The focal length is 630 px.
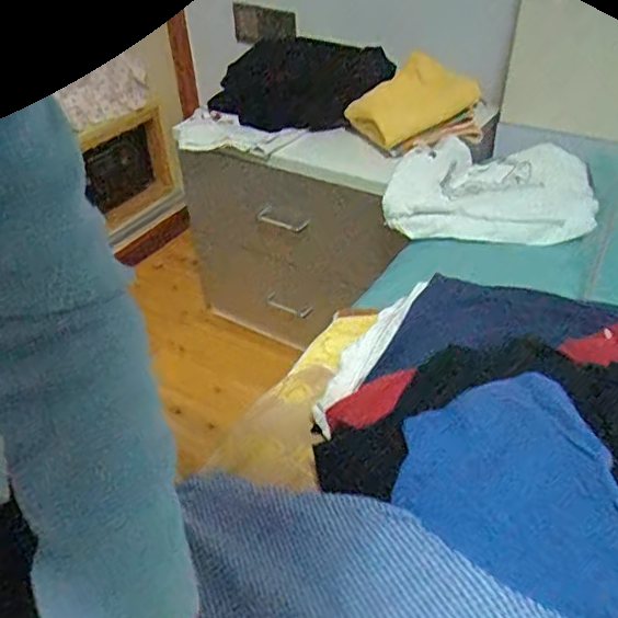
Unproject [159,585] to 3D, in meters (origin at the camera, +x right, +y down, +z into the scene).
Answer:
(-0.070, 0.130, 0.295)

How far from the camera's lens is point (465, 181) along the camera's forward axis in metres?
1.02

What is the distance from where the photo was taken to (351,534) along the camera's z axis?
48.9 cm

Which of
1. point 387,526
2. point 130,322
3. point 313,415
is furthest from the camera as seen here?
point 313,415

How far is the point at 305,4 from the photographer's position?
4.489 ft

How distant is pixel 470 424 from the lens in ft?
1.62

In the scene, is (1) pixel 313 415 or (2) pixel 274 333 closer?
(1) pixel 313 415

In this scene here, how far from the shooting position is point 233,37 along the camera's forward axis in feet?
4.98

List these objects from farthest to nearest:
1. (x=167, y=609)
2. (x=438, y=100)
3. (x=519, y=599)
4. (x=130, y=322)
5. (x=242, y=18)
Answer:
(x=242, y=18) > (x=438, y=100) > (x=519, y=599) > (x=130, y=322) > (x=167, y=609)

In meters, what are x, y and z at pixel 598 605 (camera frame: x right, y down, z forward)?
(0.190, 0.194, 0.411)

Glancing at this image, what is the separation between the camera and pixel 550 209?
95.9 centimetres

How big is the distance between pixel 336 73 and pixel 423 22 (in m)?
0.19

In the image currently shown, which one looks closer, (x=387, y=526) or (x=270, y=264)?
(x=387, y=526)

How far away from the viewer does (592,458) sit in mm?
455

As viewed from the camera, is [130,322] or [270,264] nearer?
[130,322]

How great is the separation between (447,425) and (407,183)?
0.57m

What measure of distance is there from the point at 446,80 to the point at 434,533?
35.13 inches

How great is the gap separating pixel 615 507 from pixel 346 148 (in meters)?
0.89

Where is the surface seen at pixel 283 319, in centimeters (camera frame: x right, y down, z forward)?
(-5.5, 2.2, 134.3)

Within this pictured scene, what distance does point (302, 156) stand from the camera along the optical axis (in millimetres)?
1257

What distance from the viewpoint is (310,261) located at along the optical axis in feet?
4.08

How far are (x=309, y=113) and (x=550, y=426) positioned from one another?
3.087ft

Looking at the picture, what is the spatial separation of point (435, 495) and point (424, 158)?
68.4cm
